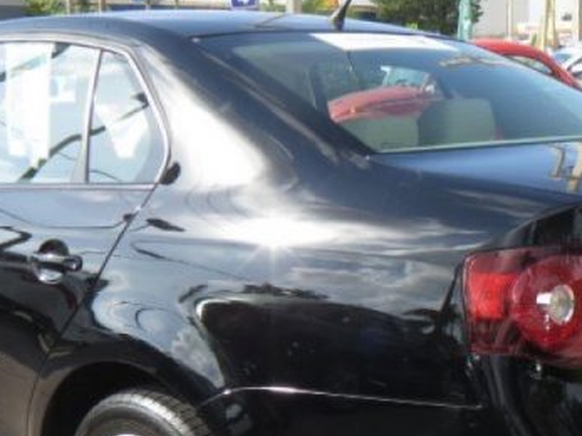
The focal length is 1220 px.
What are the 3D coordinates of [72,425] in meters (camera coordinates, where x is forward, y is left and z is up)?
(3.29, 0.59, -0.56)

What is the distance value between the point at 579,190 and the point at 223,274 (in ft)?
2.63

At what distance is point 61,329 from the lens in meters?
3.07

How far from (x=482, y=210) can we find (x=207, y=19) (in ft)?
4.53

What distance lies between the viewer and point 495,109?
3417 millimetres

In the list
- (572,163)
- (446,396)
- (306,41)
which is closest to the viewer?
(446,396)

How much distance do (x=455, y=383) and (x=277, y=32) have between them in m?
1.47

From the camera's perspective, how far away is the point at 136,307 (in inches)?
113

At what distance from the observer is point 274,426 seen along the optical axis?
259 cm

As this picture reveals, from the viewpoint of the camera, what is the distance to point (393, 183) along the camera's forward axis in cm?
264

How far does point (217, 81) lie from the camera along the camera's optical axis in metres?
3.07

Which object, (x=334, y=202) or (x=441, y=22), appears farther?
(x=441, y=22)

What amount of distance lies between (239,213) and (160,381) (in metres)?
0.44

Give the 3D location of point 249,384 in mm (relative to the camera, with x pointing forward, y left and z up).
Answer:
(2634, 91, -363)

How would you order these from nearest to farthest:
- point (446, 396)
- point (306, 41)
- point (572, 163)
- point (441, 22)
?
point (446, 396), point (572, 163), point (306, 41), point (441, 22)

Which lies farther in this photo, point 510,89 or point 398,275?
point 510,89

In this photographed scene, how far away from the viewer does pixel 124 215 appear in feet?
9.94

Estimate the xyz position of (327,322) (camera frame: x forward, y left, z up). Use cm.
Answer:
(254, -8, -22)

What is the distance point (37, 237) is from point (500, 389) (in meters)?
1.43

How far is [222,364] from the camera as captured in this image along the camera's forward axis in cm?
268

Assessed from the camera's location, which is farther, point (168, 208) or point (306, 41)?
point (306, 41)

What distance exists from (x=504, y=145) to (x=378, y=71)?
18.9 inches

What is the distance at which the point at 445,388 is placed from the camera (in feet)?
7.77
